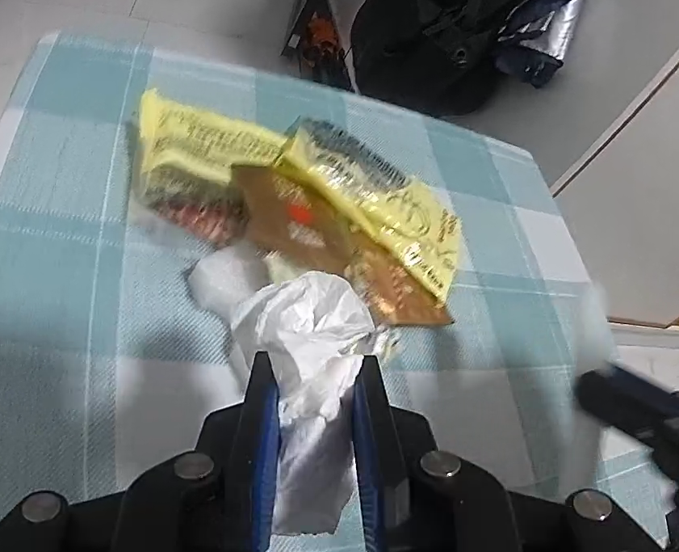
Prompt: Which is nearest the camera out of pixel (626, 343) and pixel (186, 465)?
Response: pixel (186, 465)

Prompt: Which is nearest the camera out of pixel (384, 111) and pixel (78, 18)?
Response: pixel (384, 111)

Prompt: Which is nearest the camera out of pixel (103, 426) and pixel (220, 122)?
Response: pixel (103, 426)

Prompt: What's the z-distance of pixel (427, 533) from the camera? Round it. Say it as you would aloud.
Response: seven centimetres

